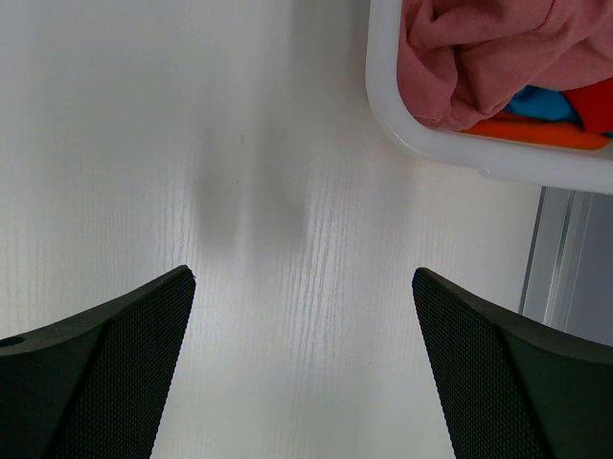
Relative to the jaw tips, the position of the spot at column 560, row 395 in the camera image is lower.
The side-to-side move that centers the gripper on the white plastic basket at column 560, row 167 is 12.7cm to the right.
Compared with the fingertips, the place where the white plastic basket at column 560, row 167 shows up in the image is higher.
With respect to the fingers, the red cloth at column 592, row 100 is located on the right.
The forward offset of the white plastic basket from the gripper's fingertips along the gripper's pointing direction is 5.9cm.
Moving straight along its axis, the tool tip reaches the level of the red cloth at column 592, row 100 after 10.2cm.
